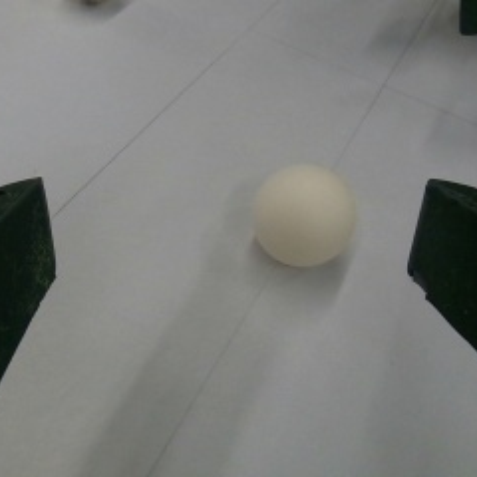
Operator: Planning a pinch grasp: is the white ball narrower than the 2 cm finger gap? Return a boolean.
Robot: false
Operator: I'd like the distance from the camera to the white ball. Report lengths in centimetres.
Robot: 15.5 cm
